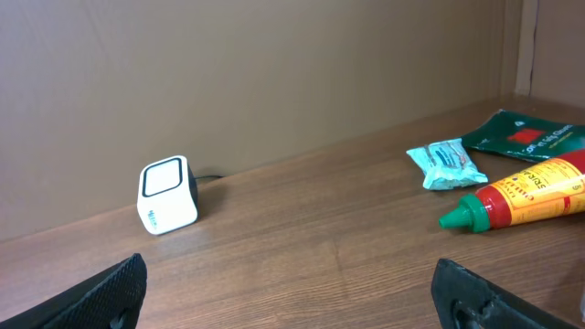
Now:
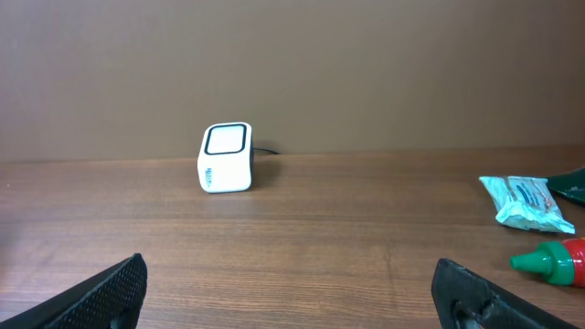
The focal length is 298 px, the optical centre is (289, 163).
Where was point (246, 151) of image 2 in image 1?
[185, 183]
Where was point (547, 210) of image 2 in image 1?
[462, 167]
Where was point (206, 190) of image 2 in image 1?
[153, 233]
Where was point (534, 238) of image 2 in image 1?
[458, 194]
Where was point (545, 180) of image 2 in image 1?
[459, 139]
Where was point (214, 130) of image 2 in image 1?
[148, 171]
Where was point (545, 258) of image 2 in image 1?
[464, 211]
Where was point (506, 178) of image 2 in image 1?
[427, 147]
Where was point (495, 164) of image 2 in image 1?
[420, 135]
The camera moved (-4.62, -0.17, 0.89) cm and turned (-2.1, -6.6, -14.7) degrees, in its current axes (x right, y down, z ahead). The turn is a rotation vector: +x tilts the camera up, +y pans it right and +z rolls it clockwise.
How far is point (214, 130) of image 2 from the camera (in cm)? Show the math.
In image 1: (148, 171)
Lens distortion: small
With the camera's turn undone = (148, 171) rotated by (2.1, 6.6, 14.7) degrees = (191, 130)
Disparity in x = 191 - 214 = -23 px
Pixels from centre = 191 - 289 = -98 px
Depth = (focal length * move right - pixels from centre * move ahead) / disparity = (298 * (-4.62) - (-98) * 0.89) / (-23) = (-1376.76 - (-87.22)) / (-23) = -1289.54 / (-23) = 56.1 cm
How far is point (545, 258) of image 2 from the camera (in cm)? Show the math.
In image 1: (464, 211)
Lens distortion: small
With the camera's turn undone = (464, 211) rotated by (2.1, 6.6, 14.7) degrees = (493, 253)
Disparity in x = 493 - 545 = -52 px
Pixels from centre = 493 - 289 = 204 px
Depth = (focal length * move right - pixels from centre * move ahead) / disparity = (298 * (-4.62) - 204 * 0.89) / (-52) = (-1376.76 - 181.56) / (-52) = -1558.32 / (-52) = 30.0 cm
